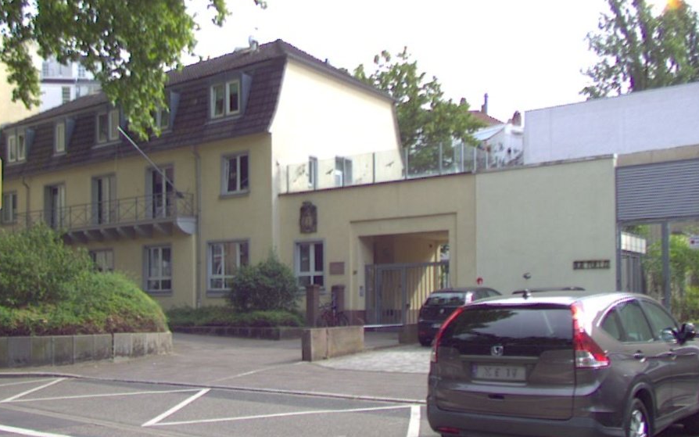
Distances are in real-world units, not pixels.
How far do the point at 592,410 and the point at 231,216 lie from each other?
78.3ft

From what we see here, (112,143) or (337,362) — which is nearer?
(337,362)

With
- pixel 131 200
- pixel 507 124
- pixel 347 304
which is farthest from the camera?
pixel 507 124

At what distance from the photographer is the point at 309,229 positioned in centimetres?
2816

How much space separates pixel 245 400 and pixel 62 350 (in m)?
6.72

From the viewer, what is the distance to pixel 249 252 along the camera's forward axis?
29.0 meters

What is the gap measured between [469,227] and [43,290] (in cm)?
1312

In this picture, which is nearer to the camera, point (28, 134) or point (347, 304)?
point (347, 304)

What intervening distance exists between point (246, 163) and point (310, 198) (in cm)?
502

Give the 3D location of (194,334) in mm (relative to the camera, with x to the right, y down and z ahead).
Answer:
(-5207, 3792, 25729)

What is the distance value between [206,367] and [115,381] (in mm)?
2257

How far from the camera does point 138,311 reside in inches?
766

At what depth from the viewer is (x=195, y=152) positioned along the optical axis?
30.9 meters

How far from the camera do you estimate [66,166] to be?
3488 centimetres

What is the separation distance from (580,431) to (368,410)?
526 cm

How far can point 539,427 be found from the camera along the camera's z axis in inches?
268

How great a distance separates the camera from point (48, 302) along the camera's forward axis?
61.5 feet

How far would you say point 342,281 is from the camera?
27403mm

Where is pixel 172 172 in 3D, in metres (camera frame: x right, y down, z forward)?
(-7.19, -1.88, 31.32)

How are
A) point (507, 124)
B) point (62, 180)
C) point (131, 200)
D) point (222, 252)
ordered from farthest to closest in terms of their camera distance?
point (507, 124)
point (62, 180)
point (131, 200)
point (222, 252)

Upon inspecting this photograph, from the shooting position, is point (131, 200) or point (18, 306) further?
point (131, 200)

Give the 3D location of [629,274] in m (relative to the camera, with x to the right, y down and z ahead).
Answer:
(8.21, 1.67, 25.00)

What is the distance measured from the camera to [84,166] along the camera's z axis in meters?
33.9
